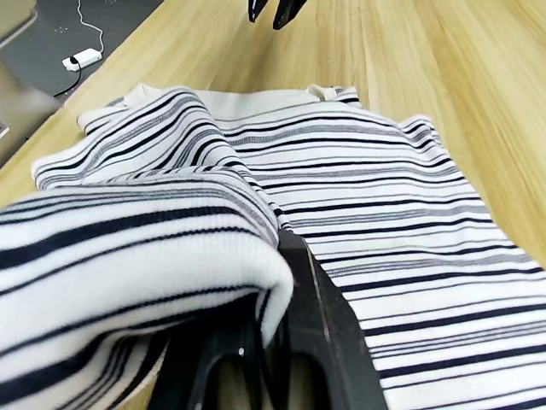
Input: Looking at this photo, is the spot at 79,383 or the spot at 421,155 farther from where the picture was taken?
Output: spot at 421,155
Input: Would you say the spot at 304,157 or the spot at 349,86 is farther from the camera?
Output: spot at 349,86
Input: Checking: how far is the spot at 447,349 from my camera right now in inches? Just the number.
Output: 5.0
